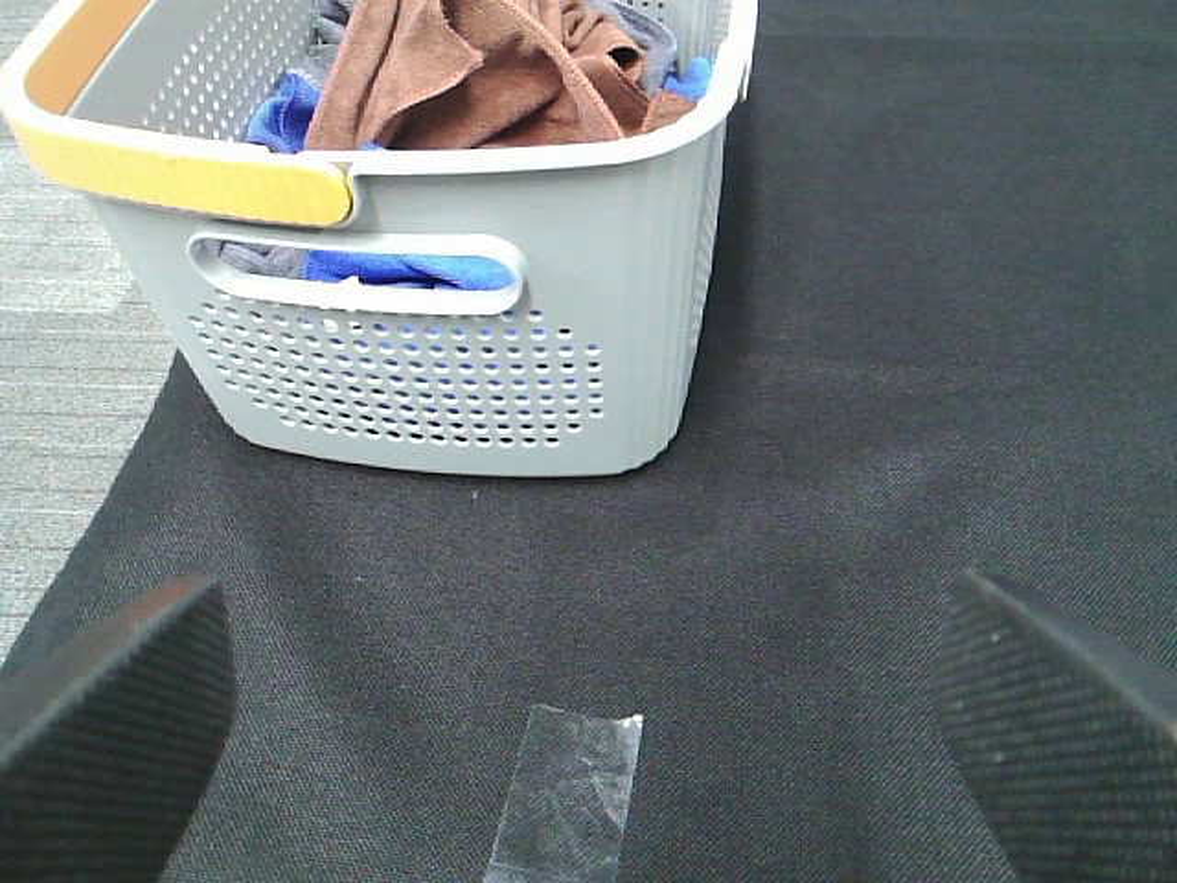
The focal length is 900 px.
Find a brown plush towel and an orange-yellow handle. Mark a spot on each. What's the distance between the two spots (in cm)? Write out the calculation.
Brown plush towel: at (482, 70), depth ≈ 45.4 cm
Orange-yellow handle: at (175, 175), depth ≈ 29.6 cm
Gap in the image plane ≈ 12.3 cm
Depth gap = 45.4 − 29.6 = 15.8 cm
Total distance = √(gap in the image plane² + depth gap²) = √(12.3² + 15.8²) = 20.0 cm
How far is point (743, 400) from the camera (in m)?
0.457
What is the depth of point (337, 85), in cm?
50.8
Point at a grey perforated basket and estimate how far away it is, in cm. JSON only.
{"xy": [462, 368], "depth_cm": 36.2}
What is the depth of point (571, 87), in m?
0.435
